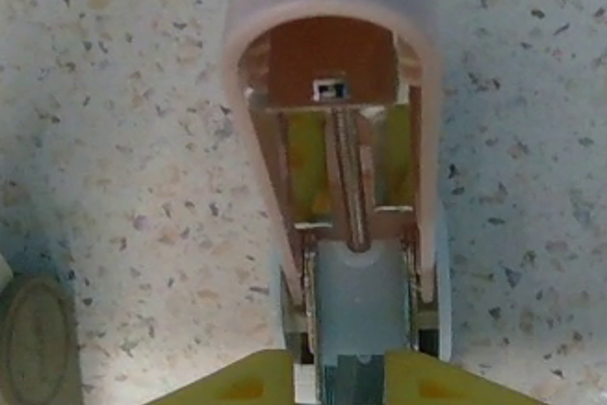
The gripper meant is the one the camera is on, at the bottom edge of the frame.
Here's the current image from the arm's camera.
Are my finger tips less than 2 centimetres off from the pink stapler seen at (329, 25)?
no

